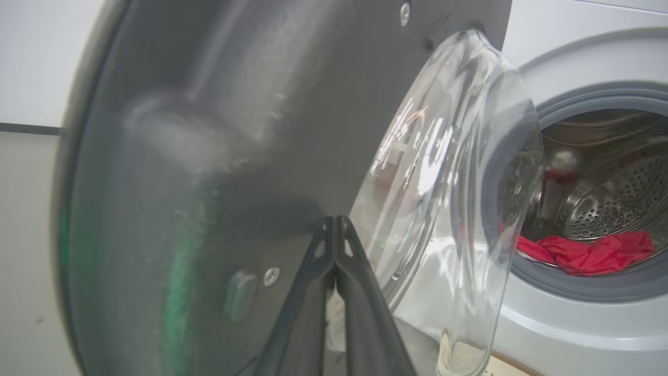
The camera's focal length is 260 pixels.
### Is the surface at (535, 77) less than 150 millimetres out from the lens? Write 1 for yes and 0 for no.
0

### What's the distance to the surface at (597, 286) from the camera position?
I'd say 37.0 centimetres.

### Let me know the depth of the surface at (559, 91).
Depth: 33.7 centimetres.

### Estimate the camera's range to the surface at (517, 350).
Roughly 45.2 centimetres.

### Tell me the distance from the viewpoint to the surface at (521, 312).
44.1 centimetres, roughly.

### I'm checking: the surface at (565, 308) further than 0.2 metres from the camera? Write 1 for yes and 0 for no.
1

